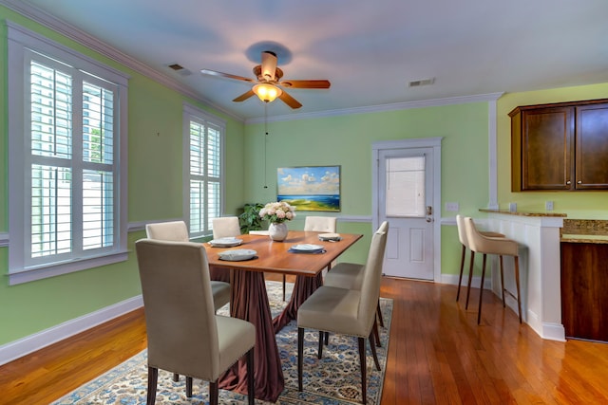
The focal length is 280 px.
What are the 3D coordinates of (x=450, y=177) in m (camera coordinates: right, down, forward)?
(2.16, -0.36, 4.15)

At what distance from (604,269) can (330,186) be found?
10.7ft

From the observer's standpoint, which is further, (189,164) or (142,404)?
(189,164)

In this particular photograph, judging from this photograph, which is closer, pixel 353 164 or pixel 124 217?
pixel 124 217

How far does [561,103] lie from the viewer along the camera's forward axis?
334 centimetres

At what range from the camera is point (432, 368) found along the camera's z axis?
80.7 inches

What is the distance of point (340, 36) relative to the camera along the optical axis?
252 centimetres

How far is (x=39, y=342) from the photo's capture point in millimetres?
2281

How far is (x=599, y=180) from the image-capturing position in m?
3.27

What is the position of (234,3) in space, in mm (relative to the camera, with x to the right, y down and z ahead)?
(-523, -1495, 2119)

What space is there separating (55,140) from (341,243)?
2.58 m

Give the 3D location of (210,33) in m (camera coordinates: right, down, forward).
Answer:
(-0.83, -1.49, 2.50)

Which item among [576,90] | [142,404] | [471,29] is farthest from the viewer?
[576,90]

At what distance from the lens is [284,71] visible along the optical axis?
3215 millimetres

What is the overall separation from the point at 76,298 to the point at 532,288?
4289 millimetres

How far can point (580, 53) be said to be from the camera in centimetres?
282

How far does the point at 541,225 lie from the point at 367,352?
1.94 metres

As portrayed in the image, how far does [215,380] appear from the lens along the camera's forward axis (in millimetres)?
1323

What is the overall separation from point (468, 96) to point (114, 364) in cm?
498

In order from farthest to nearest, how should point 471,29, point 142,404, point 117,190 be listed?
point 117,190, point 471,29, point 142,404

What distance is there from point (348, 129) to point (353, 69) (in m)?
1.50

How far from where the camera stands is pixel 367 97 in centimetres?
406

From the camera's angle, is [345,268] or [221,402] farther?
[345,268]
